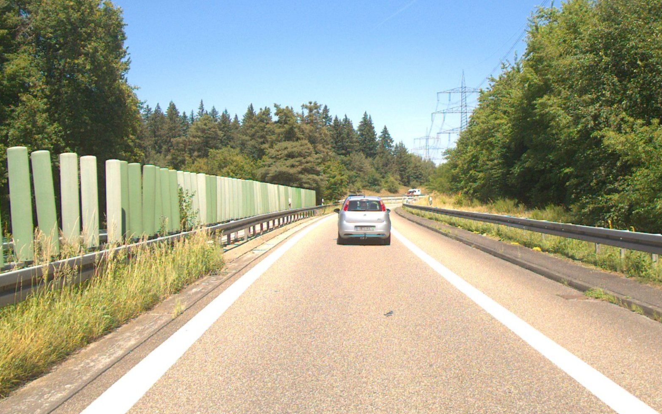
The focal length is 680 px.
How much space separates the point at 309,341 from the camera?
7.07 m

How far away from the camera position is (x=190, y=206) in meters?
14.7

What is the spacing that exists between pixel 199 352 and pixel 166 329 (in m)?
1.25

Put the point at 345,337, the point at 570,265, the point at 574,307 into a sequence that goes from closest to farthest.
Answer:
the point at 345,337, the point at 574,307, the point at 570,265

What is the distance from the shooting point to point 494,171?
4753 cm

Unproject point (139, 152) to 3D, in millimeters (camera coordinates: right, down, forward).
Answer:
(-12636, -3417, 45164)

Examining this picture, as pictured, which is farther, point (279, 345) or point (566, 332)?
point (566, 332)

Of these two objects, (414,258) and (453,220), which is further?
(453,220)

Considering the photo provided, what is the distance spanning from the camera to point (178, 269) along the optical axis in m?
10.7

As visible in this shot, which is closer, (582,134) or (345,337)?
(345,337)

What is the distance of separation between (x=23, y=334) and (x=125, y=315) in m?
2.06

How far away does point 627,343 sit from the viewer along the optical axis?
7002mm

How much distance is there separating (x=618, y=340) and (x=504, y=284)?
4591 mm

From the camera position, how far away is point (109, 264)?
869cm

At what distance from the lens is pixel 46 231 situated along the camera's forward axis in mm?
7963

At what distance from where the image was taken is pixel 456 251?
61.3ft

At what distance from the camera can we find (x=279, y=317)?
843cm

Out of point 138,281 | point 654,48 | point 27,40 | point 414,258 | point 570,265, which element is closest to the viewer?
point 138,281

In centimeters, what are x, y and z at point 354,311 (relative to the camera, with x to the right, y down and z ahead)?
(30, 131, 894)

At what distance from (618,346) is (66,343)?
5395 millimetres

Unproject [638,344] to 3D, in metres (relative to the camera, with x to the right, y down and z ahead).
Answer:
(3.22, 1.37, 7.01)

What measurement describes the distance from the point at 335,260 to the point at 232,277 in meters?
3.98

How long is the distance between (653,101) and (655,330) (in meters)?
16.3
